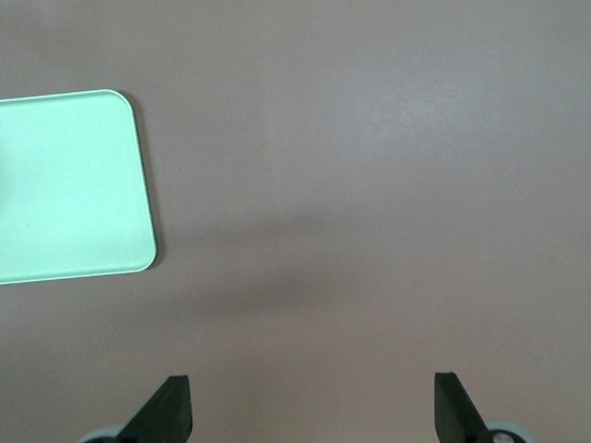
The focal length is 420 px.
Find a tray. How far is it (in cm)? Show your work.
Position in the image: (72, 205)
Edge pixels: (60, 94), (76, 276)
Size in pixels = √((76 - 60)² + (276 - 94)²) = 183 px
Actual size ≈ 26.7 cm
Distance = focal length × actual size / size in pixels = 420 × 26.7 / 183 = 61.3 cm
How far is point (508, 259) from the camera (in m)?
0.62
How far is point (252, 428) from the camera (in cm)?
67.0
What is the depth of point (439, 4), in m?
0.56
